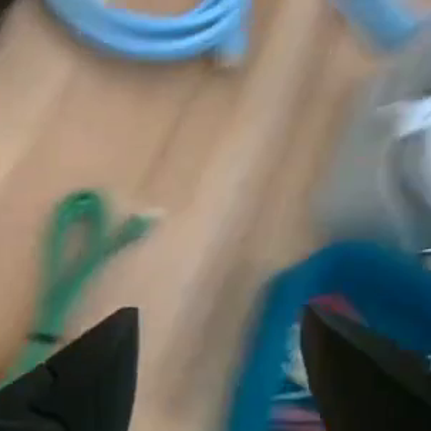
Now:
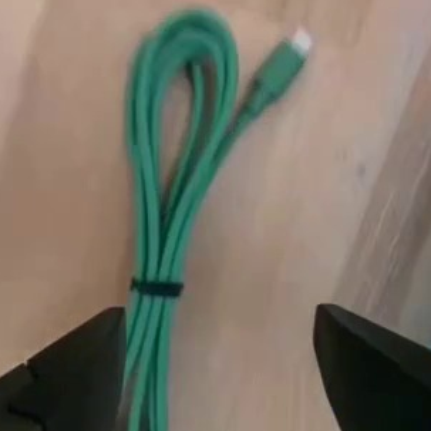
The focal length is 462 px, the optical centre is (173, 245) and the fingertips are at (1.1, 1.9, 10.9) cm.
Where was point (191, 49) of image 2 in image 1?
[88, 207]
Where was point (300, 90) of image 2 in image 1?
[149, 236]
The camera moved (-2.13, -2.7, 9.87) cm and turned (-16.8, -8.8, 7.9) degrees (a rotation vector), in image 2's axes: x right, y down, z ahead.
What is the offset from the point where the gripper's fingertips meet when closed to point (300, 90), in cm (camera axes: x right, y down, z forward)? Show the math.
In image 1: (149, 236)
Lens distortion: small
Without the rotation = (149, 236) rotated by (16.8, 8.8, -7.9) degrees = (210, 94)
Shift in x = 210 - 300 = -90 px
Pixels from centre = 210 - 173 = 37 px
Depth = (focal length * move right - pixels from centre * move ahead) / shift = (462 * (-2.13) - 37 * 9.87) / (-90) = (-984.06 - 365.19) / (-90) = -1349.25 / (-90) = 15.0 cm
Right of the camera = (x - centre x) * depth / focal length = (300 - 173) * 15.0 / 462 = 4.1 cm
Down from the camera = (y - centre y) * depth / focal length = (90 - 245) * 15.0 / 462 = -5.0 cm
From the fingertips = (right, down, depth) - fingertips = (4.1, -5.0, 15.0) - (1.1, 1.9, 10.9) = (3.0, -6.9, 4.1) cm
Between the fingers? no
